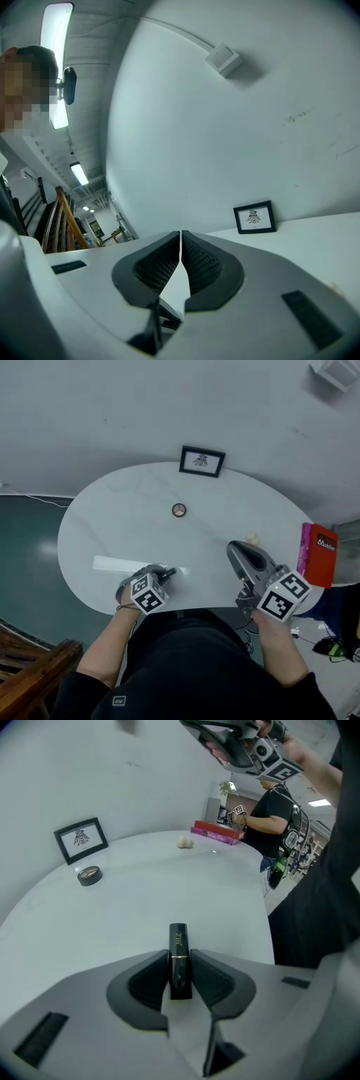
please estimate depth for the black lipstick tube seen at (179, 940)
11.0 centimeters.

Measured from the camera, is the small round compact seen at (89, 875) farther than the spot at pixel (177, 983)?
Yes.

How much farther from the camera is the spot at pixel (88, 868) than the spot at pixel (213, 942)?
5.7 centimeters.

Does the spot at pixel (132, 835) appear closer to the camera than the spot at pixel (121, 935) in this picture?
No.

